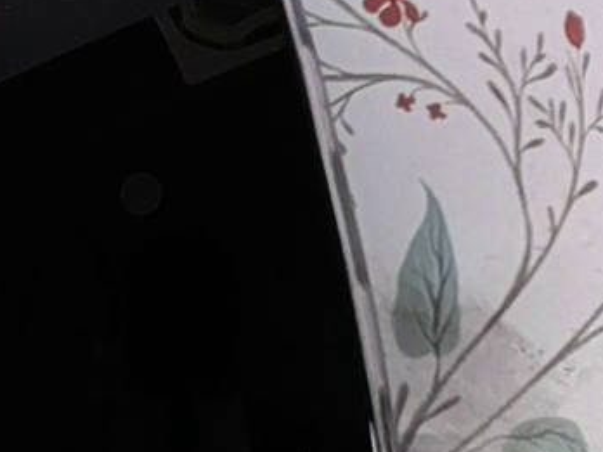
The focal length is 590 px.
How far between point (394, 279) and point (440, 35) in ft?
0.169

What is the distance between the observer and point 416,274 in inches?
4.27

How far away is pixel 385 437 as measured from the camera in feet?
0.329

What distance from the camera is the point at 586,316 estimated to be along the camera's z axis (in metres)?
0.116

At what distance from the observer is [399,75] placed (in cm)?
11.4

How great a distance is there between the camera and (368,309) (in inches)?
4.15

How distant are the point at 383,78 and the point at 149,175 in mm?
49

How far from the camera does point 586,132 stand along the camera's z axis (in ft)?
0.399

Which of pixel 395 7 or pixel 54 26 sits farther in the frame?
pixel 395 7

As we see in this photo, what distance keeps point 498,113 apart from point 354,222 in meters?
0.040

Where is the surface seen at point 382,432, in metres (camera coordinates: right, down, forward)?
(0.015, 0.036, 0.099)

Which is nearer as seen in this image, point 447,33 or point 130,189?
point 130,189

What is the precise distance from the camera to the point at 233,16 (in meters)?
0.102

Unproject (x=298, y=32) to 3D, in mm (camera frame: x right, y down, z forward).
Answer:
(0, -37, 110)

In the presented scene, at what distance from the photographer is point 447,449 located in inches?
4.15

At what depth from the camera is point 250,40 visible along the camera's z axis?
4.03 inches

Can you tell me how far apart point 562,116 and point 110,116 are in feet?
0.305

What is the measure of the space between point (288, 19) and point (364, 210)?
0.038 metres

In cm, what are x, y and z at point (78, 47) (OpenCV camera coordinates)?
(-3.7, -3.1, 9.4)

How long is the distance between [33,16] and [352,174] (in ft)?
0.211

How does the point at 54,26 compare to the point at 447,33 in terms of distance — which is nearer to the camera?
the point at 54,26
